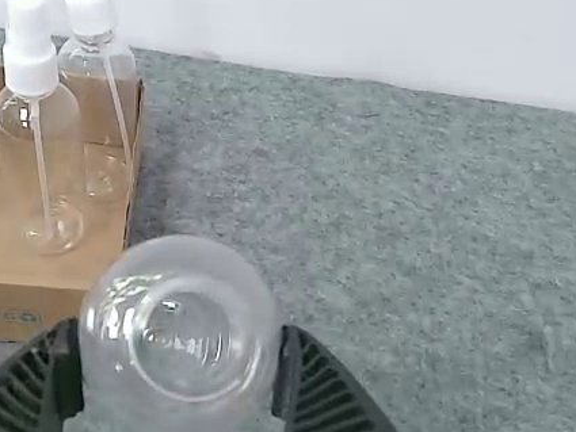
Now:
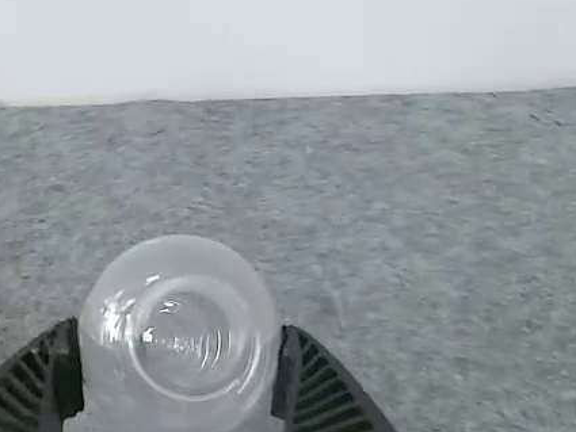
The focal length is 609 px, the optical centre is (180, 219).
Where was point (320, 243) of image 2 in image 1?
[537, 271]
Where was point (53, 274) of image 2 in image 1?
[246, 237]
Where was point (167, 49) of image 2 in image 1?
[401, 29]
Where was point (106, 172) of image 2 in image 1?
[311, 146]
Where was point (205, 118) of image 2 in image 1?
[423, 110]
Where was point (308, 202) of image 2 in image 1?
[528, 224]
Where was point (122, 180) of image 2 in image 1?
[326, 158]
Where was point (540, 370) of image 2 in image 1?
out of view
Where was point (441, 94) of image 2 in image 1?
out of view
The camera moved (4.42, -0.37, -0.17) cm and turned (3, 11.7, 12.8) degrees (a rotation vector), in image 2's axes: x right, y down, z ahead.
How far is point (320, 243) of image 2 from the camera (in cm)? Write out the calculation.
Match in image 1: (537, 271)
Lens distortion: small
Without the rotation = (537, 271) rotated by (-3, -11.7, -12.8) degrees = (393, 237)
Disparity in x = 393 - 320 = 73 px
Pixels from centre = 393 - 180 = 213 px
Depth = (focal length * move right - pixels from centre * move ahead) / disparity = (609 * 4.42 - 213 * (-0.17)) / 73 = (2691.78 - (-36.21)) / 73 = 2727.99 / 73 = 37.4 cm
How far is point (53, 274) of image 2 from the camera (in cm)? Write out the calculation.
Match in image 1: (246, 237)
Lens distortion: small
Without the rotation = (246, 237) rotated by (-3, -11.7, -12.8) degrees = (128, 268)
Disparity in x = 128 - 53 = 75 px
Pixels from centre = 128 - 180 = -52 px
Depth = (focal length * move right - pixels from centre * move ahead) / disparity = (609 * 4.42 - (-52) * (-0.17)) / 75 = (2691.78 - 8.84) / 75 = 2682.94 / 75 = 35.8 cm
